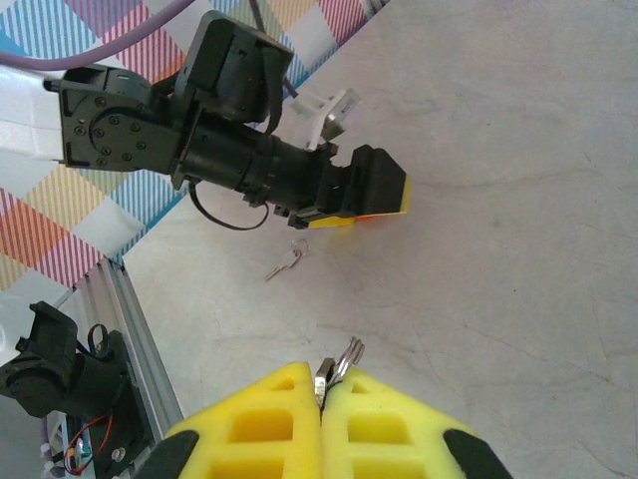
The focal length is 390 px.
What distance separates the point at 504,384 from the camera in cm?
28.0

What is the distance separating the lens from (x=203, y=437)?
62 millimetres

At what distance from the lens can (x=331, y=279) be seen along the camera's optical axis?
1.370 ft

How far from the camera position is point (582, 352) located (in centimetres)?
26.8

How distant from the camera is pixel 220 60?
0.268m

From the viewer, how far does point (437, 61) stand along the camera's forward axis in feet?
1.821

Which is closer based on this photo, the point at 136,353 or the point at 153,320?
the point at 136,353

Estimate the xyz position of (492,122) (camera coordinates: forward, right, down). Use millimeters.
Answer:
(435, 199, -132)

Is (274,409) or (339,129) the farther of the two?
(339,129)

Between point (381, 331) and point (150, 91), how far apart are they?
0.271 metres

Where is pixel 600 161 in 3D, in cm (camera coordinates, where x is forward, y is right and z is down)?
(34.4, 25.4, -7.1)

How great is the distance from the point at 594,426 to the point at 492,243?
0.513 feet

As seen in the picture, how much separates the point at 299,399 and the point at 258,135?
0.280 m

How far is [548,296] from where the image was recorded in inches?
11.82

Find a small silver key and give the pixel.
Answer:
(339, 364)

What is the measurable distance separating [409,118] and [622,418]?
39.0 centimetres

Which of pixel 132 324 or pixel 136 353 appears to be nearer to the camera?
pixel 136 353

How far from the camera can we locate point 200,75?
0.882 feet
